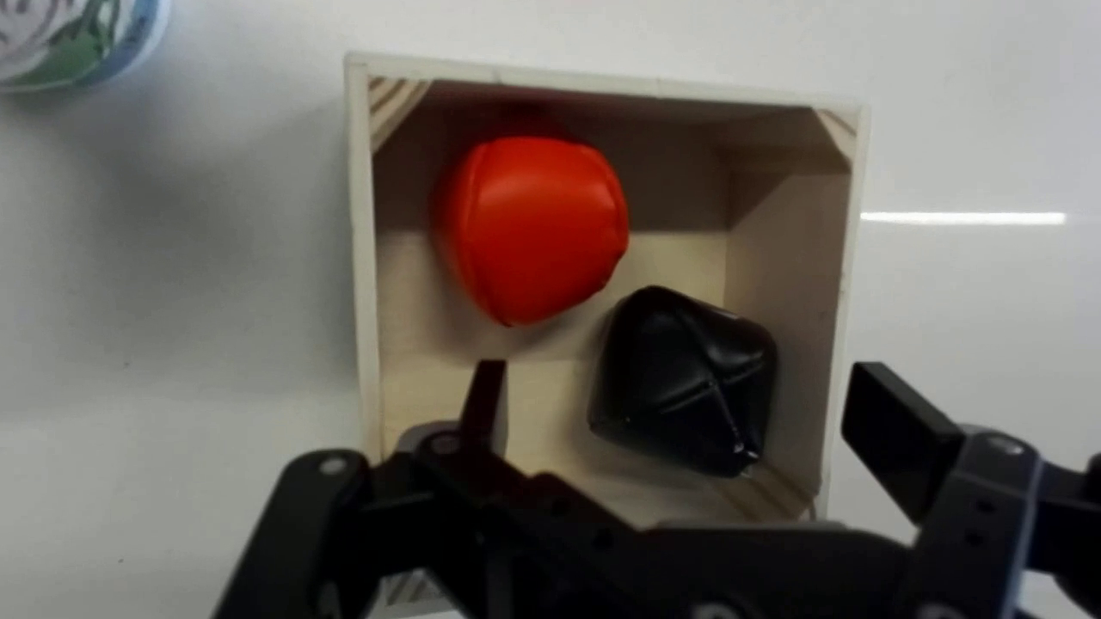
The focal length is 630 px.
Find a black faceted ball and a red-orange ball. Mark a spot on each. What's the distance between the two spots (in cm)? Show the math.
Black faceted ball: pixel (687, 395), depth ≈ 18.1 cm
Red-orange ball: pixel (538, 227), depth ≈ 16.2 cm
Difference in the image plane ≈ 6.2 cm
Depth difference = 18.1 − 16.2 = 1.9 cm
Total distance = √(difference in the image plane² + depth difference²) = √(6.2² + 1.9²) = 6.5 cm
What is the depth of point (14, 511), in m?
0.182
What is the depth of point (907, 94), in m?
0.238
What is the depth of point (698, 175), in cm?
21.8
